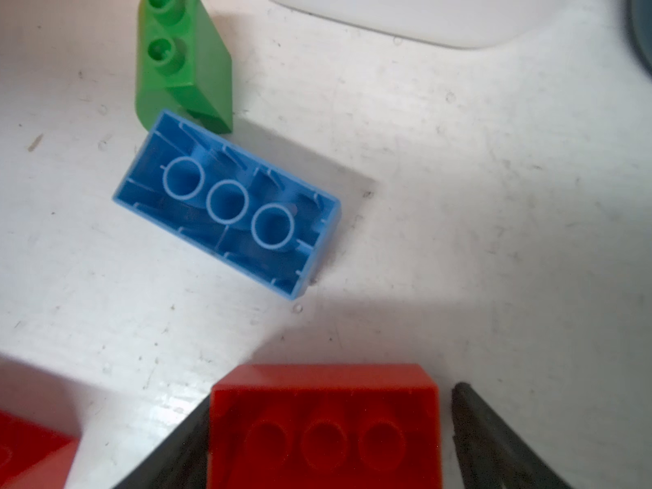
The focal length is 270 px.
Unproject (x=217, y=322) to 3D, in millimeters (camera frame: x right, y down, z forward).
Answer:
(-40, 27, 106)

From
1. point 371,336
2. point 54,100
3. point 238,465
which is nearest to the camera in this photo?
point 238,465

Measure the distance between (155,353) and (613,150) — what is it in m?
0.19

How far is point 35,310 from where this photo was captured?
0.11 meters

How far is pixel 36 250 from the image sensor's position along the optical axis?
114mm

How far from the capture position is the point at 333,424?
7.7 cm

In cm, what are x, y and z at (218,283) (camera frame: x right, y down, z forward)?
(-4.0, 1.4, 10.7)

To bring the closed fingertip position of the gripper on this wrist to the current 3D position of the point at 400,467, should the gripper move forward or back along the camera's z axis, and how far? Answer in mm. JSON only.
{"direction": "back", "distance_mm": 19}

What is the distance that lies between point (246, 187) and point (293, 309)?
1.74 inches

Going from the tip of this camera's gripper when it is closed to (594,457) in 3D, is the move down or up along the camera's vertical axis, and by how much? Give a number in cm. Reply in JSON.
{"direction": "down", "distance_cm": 2.0}

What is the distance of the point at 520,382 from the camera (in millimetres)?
94

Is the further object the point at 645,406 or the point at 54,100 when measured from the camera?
the point at 54,100

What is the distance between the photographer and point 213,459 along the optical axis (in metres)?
0.08

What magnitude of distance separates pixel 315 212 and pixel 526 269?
0.08 meters

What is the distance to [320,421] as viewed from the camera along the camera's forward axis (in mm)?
77

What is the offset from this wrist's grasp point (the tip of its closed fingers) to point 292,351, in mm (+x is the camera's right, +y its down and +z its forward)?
(-17, -12, 7)

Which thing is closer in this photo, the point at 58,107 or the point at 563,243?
the point at 563,243

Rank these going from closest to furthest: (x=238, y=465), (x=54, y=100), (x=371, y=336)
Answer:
(x=238, y=465) < (x=371, y=336) < (x=54, y=100)

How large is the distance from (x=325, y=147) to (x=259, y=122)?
0.03m

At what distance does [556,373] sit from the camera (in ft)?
0.31

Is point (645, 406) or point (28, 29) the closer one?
point (645, 406)

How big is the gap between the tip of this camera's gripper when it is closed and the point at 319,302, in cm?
3.1

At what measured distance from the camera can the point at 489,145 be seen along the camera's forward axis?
0.339 feet

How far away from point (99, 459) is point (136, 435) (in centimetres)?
1.5

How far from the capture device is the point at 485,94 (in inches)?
4.15

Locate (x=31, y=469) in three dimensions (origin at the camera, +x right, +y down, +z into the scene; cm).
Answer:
(-8.9, 6.4, 9.0)

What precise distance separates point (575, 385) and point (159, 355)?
0.15 metres
